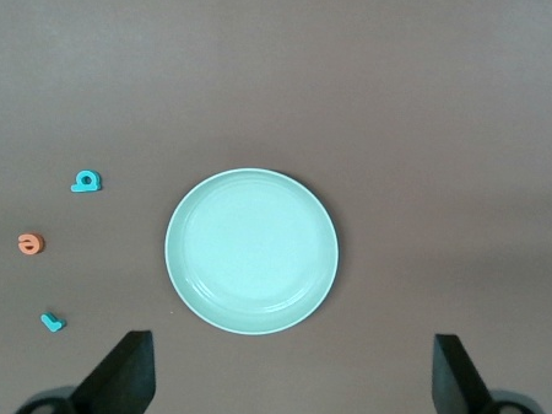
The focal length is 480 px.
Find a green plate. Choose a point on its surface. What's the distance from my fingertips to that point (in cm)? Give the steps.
Where the fingertips would meet: at (298, 344), depth ≈ 16.4 cm
Green plate: at (250, 252), depth ≈ 56.6 cm
Forward = object depth - fingertip depth = 56.6 - 16.4 = 40.2 cm
Right of the fingertips ≈ -8.3 cm
Down from the fingertips ≈ 3.7 cm
Distance = √(forward² + right² + down²) = √(40.2² + (-8.3)² + 3.7²) = 41.2 cm
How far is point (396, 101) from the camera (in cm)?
54.2
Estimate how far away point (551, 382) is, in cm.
59.1
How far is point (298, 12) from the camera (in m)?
0.53
